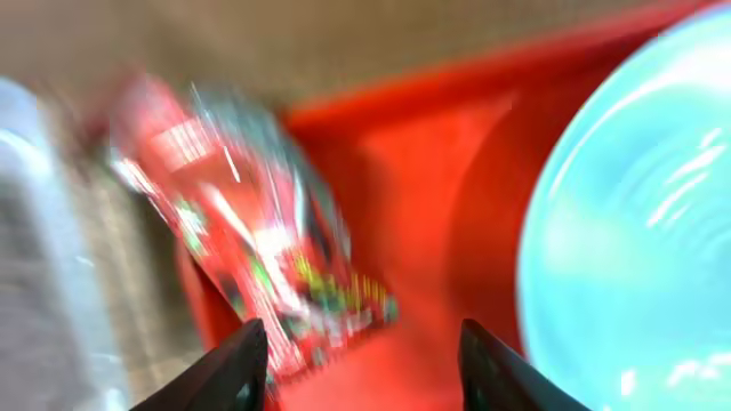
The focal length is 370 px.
- Should the end effector go left or right so it's aligned with the red wrapper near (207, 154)? Format: JSON
- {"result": "left"}
- Estimate the left/right move needed to align the gripper with the red tray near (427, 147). Answer in cm. Format: JSON Positive means right.
- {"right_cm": 2.5}
- How far is the red wrapper beyond where the jaws currently end, along the gripper axis? Answer in cm. Format: JSON
- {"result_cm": 3.6}
- how far ahead of the gripper tips is the red tray along its axis
Answer in cm. Format: JSON
- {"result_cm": 7.0}
- camera image wise should i go up or down to be aiming at the red wrapper
Format: JSON
- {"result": "up"}
